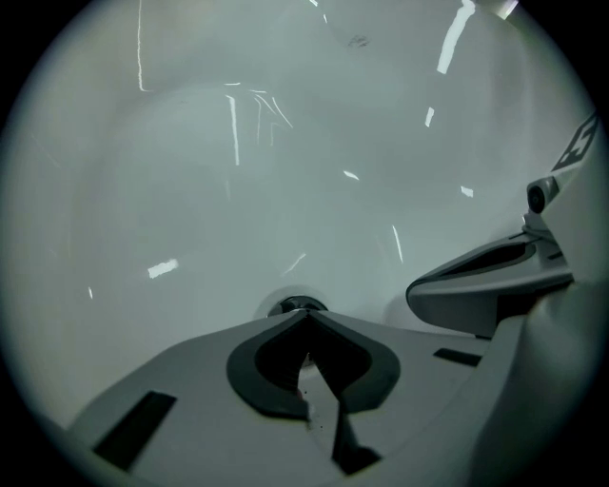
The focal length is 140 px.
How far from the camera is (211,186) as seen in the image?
13.8cm

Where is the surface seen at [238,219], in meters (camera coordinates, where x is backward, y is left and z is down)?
(-0.136, 0.067, -0.023)

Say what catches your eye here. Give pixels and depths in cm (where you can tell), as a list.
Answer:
- drain stopper (291, 306)
- bathtub (190, 190): 12.8 cm

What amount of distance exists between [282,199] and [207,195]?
0.08 meters

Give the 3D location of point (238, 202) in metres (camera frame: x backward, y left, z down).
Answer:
(-0.141, 0.070, -0.042)

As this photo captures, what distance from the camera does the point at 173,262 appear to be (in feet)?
0.34

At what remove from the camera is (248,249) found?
13.0 cm

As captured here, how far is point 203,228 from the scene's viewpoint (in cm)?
12.1

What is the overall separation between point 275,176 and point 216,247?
0.351 ft

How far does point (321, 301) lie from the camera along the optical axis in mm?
132

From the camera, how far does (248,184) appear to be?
153 millimetres

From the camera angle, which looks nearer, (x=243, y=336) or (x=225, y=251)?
(x=243, y=336)

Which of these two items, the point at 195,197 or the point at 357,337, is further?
the point at 195,197

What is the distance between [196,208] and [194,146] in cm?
11.2

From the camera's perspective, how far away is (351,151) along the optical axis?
0.618ft

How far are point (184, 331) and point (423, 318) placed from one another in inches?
7.06

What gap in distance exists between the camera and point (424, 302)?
0.241ft
